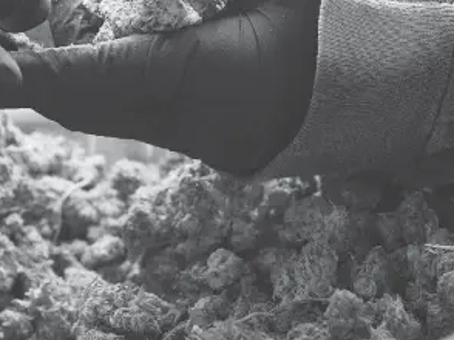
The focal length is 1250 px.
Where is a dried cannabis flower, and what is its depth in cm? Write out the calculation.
Location: (147, 6)
Edges: (84, 6), (226, 3)
Size in pixels = sqrt((226 - 84)**2 + (6 - 3)**2) = 142 px
Actual size ~ 6.3 cm
Depth = focal length * actual size / size in pixels = 1250 * 6.3 / 142 = 55.5 cm
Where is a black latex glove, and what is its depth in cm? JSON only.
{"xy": [189, 67], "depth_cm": 54.5}
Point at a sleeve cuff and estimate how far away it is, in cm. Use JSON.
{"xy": [372, 48], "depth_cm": 54.0}
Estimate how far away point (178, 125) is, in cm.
56.6
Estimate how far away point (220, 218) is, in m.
0.621
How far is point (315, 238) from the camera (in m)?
0.583
